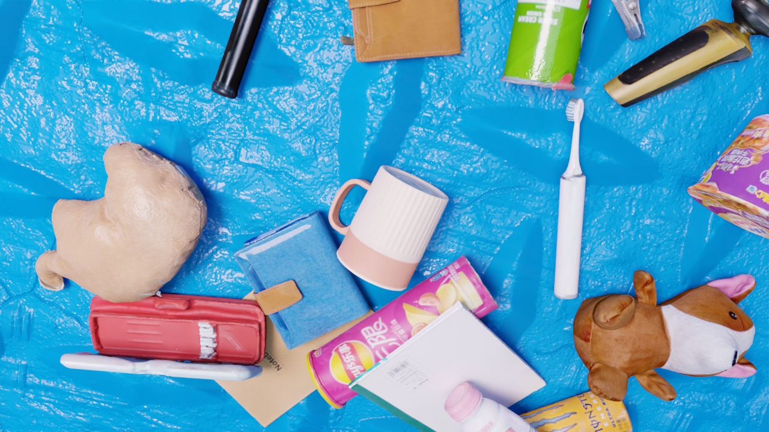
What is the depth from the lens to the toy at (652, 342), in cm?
59.9
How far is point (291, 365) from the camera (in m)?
0.65
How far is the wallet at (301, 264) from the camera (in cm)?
60.8
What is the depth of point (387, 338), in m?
0.57
